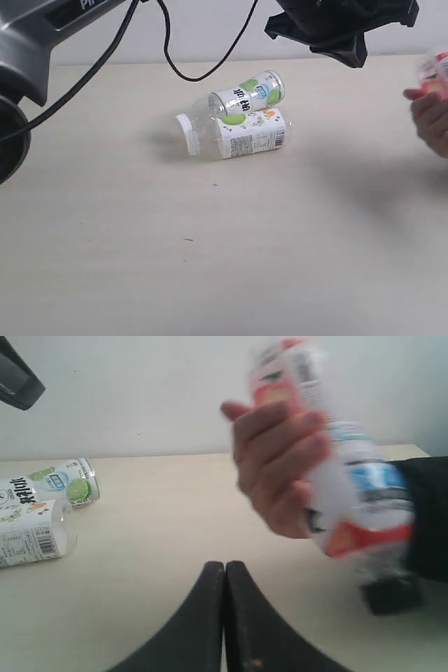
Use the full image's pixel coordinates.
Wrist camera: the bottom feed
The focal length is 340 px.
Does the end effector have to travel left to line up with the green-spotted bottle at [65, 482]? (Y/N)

Y

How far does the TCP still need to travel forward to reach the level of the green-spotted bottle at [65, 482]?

33.9 cm

